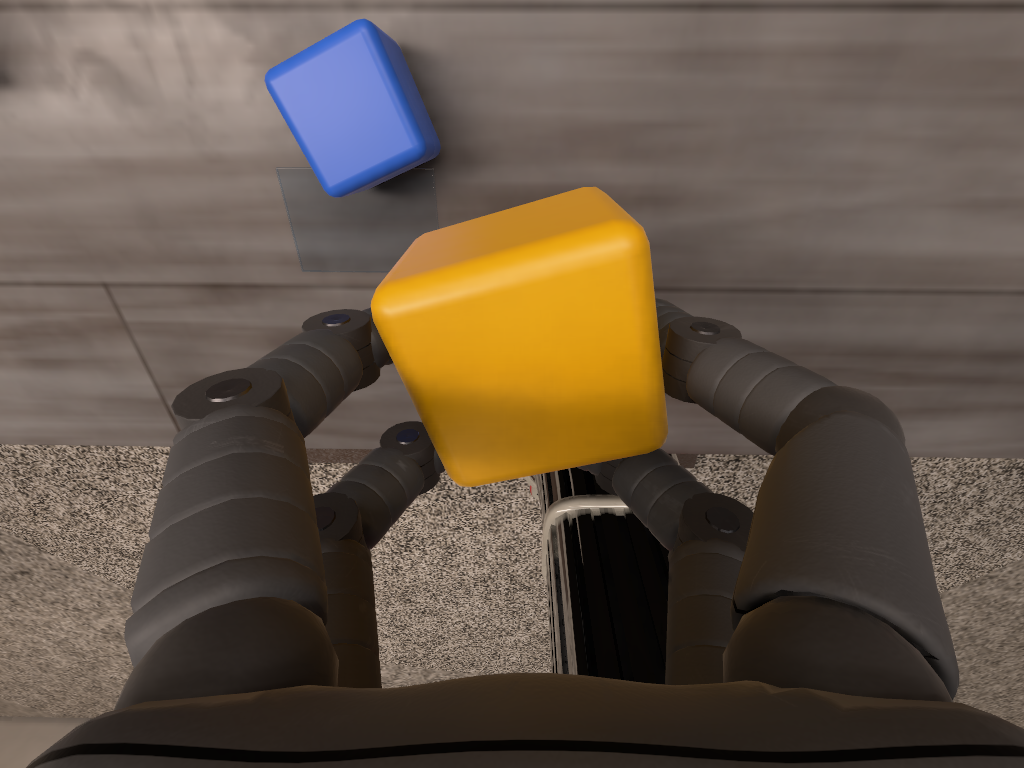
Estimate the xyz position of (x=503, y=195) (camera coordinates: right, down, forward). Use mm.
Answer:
(-5, -110, 250)

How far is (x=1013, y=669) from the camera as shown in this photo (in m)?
2.05

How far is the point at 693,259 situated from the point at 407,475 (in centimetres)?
23.2

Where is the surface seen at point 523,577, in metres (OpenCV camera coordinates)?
(0.047, 0.787, 1.744)

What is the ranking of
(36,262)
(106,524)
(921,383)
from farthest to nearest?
(106,524)
(921,383)
(36,262)

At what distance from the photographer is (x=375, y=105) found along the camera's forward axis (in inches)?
7.28

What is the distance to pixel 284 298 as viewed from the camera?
28.6 centimetres

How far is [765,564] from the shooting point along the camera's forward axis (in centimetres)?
5.0

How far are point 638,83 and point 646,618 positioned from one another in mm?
555

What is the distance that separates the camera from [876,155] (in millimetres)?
236

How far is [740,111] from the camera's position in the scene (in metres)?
0.23

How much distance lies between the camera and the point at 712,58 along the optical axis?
0.21 metres

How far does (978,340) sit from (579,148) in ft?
1.00

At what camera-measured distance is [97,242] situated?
269mm

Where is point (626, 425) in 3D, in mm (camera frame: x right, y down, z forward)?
(25, 9, 93)

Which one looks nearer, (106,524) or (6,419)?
(6,419)

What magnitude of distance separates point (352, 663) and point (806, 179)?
1.003ft

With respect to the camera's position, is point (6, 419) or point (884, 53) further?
point (6, 419)

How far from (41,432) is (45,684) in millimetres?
3301

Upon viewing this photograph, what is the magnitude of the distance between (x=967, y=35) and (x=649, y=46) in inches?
6.05

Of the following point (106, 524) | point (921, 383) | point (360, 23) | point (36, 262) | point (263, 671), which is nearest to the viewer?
point (263, 671)

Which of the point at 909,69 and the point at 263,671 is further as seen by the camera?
the point at 909,69

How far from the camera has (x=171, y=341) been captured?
305 millimetres
